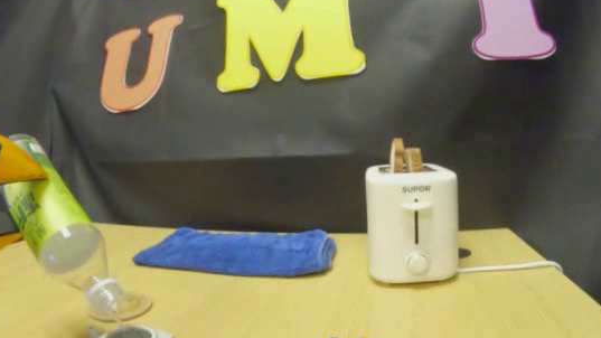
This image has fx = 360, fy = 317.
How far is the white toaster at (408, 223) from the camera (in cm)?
47.9
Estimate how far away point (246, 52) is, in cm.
73.6
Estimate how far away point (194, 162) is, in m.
0.78
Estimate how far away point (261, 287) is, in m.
0.48
